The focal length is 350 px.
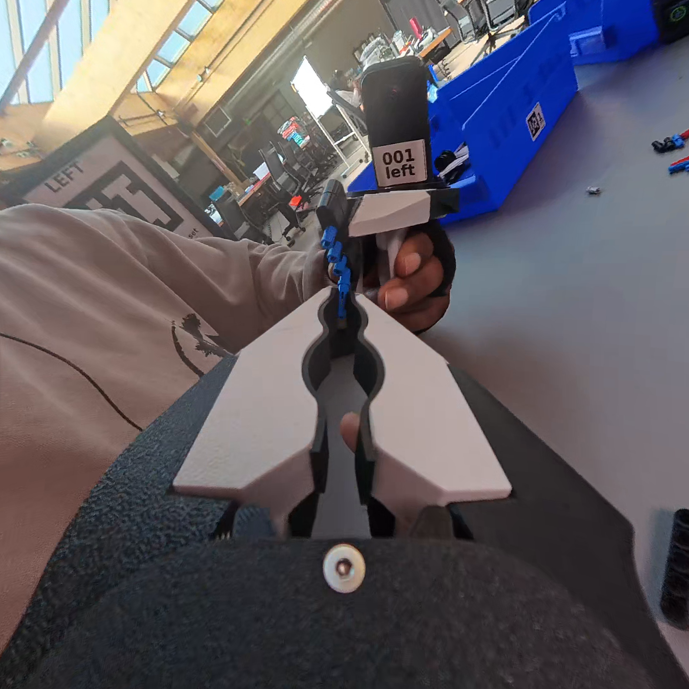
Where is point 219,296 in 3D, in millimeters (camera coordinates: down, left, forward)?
(-55, 138, 385)

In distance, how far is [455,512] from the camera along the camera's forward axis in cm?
6.3

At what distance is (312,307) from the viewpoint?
0.116 m

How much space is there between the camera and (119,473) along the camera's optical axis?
0.068m

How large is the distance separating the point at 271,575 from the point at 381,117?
0.911 ft

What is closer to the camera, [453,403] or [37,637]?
[37,637]

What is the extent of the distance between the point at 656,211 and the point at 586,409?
17.1 cm

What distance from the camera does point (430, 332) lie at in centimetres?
32.6

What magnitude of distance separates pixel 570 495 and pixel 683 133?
370mm

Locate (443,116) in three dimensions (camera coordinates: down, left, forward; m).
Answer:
(-0.396, -0.172, 0.579)

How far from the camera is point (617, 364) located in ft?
0.643

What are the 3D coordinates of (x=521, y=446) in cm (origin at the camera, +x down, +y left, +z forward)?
(2.0, -3.6, 7.3)

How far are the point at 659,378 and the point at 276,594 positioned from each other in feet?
0.701

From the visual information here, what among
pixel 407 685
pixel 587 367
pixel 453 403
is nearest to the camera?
pixel 407 685

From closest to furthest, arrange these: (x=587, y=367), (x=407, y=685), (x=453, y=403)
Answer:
(x=407, y=685), (x=453, y=403), (x=587, y=367)

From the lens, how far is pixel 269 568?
0.169ft

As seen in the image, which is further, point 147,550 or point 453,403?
point 453,403

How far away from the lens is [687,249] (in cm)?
21.2

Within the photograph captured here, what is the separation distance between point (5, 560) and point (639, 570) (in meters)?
0.276

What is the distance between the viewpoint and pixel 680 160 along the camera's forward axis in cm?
25.6

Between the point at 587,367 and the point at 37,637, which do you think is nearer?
the point at 37,637

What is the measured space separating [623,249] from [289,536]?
0.309m

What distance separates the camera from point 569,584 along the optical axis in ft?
0.176
